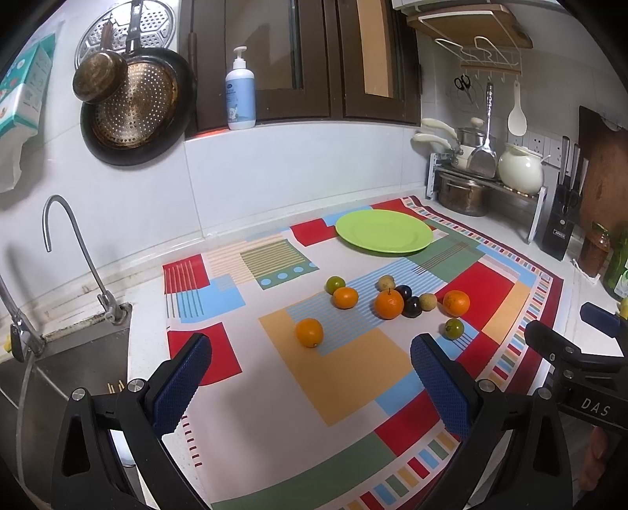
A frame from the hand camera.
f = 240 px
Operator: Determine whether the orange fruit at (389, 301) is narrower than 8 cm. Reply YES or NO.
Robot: YES
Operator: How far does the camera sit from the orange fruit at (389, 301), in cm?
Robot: The orange fruit at (389, 301) sits about 29.2 cm away.
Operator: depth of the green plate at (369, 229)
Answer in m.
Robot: The depth is 0.525 m.
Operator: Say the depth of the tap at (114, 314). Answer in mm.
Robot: The camera is 305 mm from the tap at (114, 314).
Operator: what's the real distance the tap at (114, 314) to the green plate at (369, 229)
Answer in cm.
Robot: Best guess: 54.2 cm.
